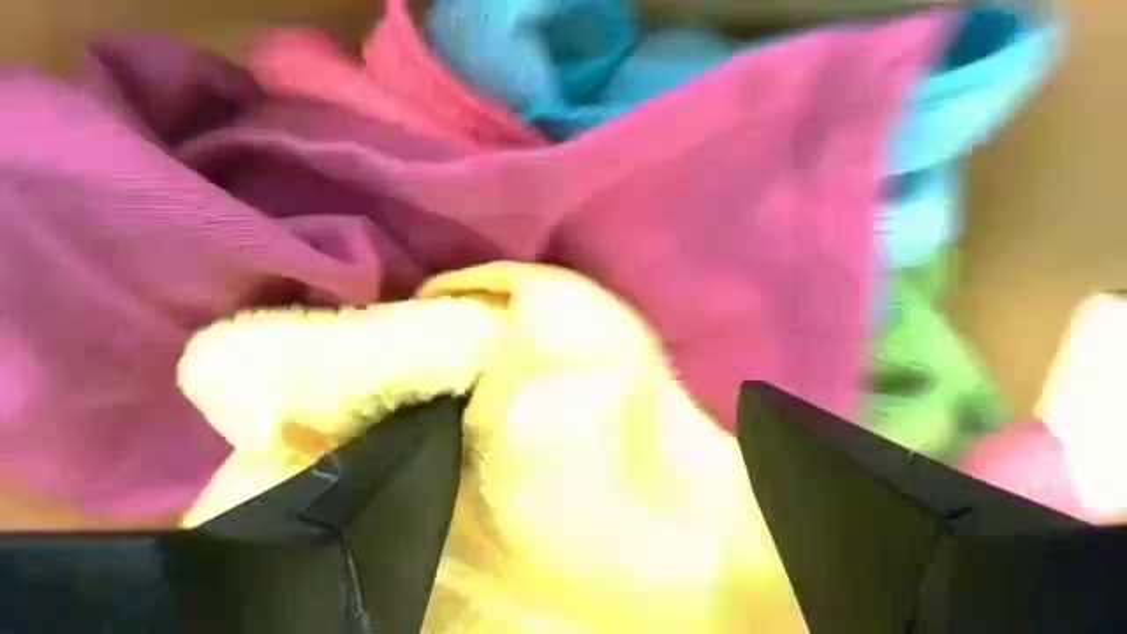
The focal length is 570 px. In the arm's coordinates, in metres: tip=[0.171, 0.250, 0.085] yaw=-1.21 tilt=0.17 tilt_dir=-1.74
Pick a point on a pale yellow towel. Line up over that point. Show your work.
Pale yellow towel: pixel (513, 335)
Spot straight below the gripper: (619, 415)
Offset right in the image ~ -0.020 m
Offset up in the image ~ 0.018 m
Image right, in the arm's axes = (cos(yaw), sin(yaw)) = (cos(-1.21), sin(-1.21)) = (0.353, -0.936)
Image up, in the arm's axes = (-sin(yaw), cos(yaw)) = (0.936, 0.353)
Move = offset right * image right + offset up * image up = -0.020 * (0.353, -0.936) + 0.018 * (0.936, 0.353) = (0.010, 0.025) m
New position = tip + move = (0.171, 0.250) + (0.010, 0.025) = (0.181, 0.275) m
Distance to move = sqrt(0.010**2 + 0.025**2) = 0.027 m
Lined up to begin with (within 0.02 m)? 0.027 >= 0.02, so no
